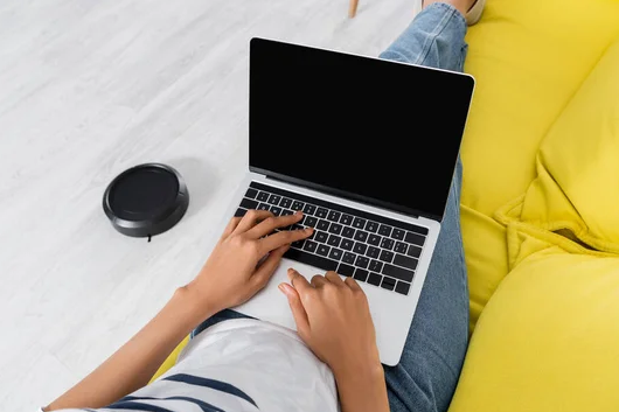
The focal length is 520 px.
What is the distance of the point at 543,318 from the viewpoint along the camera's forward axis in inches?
26.7

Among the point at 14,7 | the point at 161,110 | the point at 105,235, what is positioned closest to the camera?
the point at 105,235

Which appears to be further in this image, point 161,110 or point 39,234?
point 161,110

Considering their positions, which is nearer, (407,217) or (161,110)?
(407,217)

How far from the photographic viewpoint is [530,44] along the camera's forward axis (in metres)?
1.10

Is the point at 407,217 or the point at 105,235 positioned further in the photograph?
the point at 105,235

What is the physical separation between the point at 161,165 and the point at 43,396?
61cm

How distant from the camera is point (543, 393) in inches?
23.7

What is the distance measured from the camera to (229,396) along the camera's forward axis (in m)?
0.50

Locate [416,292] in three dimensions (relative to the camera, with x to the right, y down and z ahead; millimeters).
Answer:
(161, 130, 777)

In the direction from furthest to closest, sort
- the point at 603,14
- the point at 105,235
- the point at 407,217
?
1. the point at 105,235
2. the point at 603,14
3. the point at 407,217

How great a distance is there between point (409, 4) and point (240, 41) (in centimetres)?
63

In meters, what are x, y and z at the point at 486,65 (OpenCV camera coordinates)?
(0.38, -0.30, 1.09)

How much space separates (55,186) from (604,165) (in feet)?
4.36

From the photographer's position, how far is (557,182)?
35.1 inches

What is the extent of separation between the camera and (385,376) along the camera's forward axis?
73 cm

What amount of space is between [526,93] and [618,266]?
0.45m

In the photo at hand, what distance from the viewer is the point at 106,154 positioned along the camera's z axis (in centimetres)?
150

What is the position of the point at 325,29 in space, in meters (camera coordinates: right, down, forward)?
(0.06, -0.62, 1.80)

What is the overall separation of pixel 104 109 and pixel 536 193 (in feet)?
4.19

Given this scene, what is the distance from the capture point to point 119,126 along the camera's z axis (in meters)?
1.56

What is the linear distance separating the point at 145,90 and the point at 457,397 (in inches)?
52.9

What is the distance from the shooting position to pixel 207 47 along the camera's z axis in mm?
1755
